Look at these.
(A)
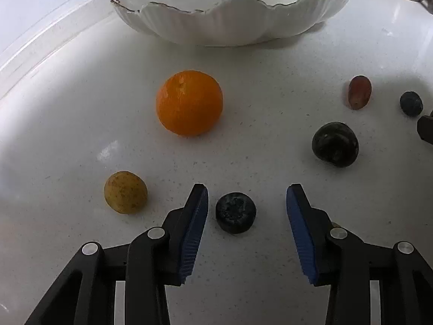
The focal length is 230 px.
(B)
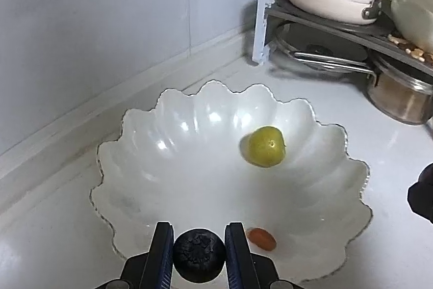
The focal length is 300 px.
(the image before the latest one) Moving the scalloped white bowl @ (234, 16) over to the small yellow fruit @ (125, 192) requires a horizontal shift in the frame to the left.
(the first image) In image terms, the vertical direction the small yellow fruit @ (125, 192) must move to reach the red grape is up.
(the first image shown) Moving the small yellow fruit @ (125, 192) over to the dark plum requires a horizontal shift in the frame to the right.
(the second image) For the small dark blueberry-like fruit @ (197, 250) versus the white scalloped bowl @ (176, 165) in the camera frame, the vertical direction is down.
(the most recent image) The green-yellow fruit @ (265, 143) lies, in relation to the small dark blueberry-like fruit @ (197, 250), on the right side of it in the image.
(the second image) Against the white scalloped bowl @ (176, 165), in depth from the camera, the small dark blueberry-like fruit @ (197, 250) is closer.
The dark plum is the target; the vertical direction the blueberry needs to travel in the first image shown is up.
